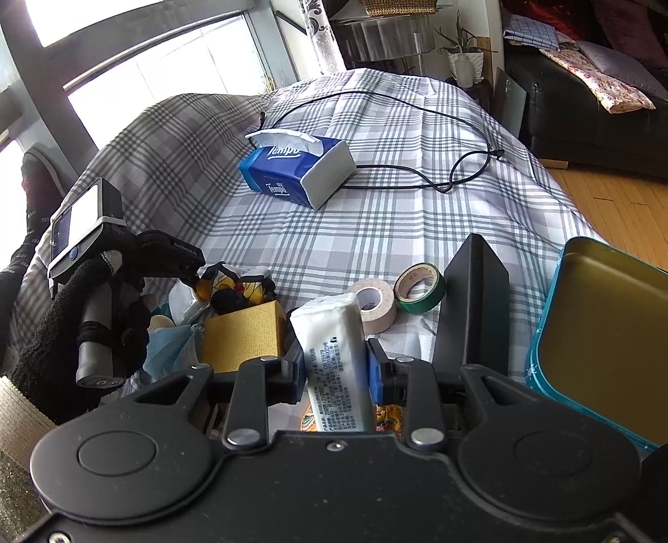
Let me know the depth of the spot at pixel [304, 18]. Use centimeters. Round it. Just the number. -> 80
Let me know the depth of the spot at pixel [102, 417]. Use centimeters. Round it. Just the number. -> 5
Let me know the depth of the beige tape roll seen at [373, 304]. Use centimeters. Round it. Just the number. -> 29
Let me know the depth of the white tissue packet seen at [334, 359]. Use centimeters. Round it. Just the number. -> 12
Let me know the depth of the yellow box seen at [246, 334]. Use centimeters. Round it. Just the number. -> 28
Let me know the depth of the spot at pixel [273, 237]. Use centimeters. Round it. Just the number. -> 41
